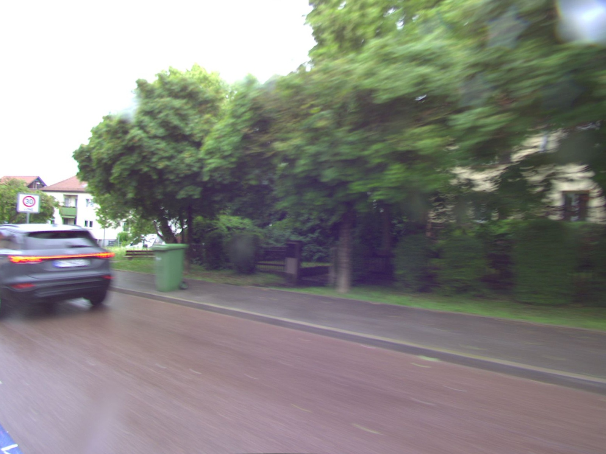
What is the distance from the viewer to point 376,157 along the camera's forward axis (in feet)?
24.4

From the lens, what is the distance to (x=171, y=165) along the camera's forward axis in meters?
9.28

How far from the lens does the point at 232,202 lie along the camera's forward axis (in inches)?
410

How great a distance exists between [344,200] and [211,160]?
12.1 ft

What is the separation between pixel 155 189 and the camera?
31.6 ft

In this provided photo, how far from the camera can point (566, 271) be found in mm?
7682

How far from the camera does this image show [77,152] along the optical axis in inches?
386

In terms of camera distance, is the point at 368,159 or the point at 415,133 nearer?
the point at 415,133

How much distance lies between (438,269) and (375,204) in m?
2.35

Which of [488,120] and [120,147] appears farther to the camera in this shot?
[120,147]

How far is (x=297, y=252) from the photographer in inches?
530

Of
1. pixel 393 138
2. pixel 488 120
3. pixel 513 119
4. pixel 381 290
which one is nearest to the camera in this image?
pixel 513 119

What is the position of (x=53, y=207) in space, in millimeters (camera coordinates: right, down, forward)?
(-19200, -1440, 27913)

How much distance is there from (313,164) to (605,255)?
707 centimetres

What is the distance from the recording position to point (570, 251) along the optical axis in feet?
25.2

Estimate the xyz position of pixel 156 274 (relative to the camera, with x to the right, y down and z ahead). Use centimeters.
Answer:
(-337, 105, 847)

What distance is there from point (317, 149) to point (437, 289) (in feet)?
16.0

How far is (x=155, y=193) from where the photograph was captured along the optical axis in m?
9.60

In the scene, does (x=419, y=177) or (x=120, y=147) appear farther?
(x=120, y=147)

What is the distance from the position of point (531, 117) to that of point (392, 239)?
772cm

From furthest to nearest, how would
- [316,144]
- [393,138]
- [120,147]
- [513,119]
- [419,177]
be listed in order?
1. [120,147]
2. [316,144]
3. [393,138]
4. [419,177]
5. [513,119]

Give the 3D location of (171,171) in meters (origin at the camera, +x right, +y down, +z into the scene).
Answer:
(-3.31, -1.37, 9.29)

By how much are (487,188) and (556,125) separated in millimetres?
5349
